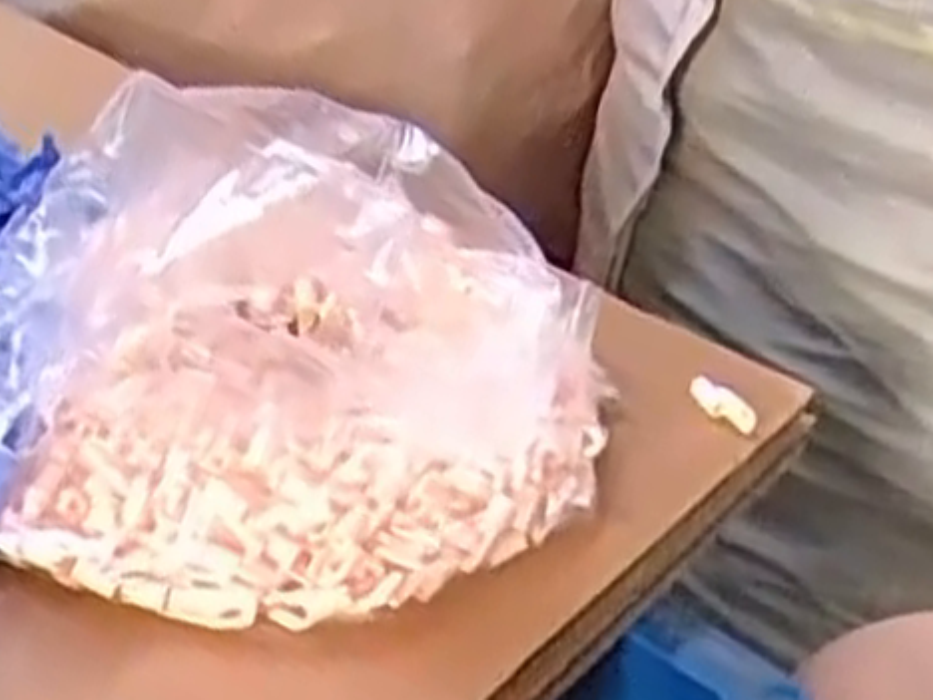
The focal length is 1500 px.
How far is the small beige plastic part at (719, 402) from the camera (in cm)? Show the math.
Opposite edges: (689, 386), (757, 423)
Physical size ≈ 2.6 cm
Size in pixels = √((757 - 689)² + (423 - 386)²) = 77 px
Distance from the camera = focal length × physical size / size in pixels = 1500 × 2.6 / 77 = 50.6 cm
